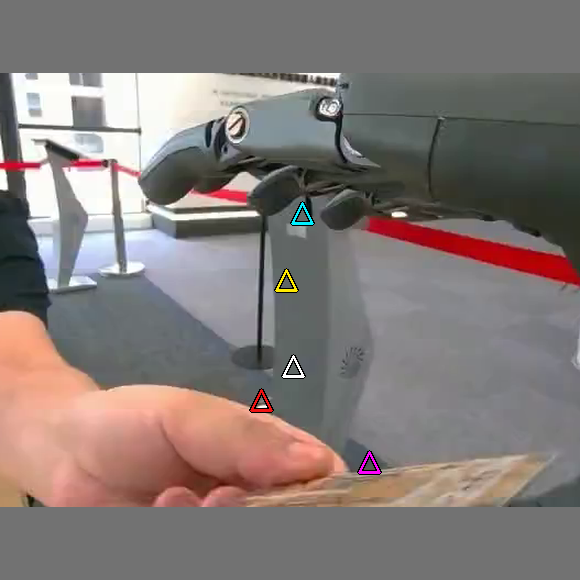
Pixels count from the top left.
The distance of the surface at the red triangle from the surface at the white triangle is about 89cm.
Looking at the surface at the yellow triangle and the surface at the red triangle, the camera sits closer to the surface at the yellow triangle.
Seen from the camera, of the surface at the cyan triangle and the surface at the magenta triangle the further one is the surface at the magenta triangle.
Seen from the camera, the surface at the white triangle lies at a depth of 130cm.
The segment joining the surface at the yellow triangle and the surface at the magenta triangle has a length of 90cm.
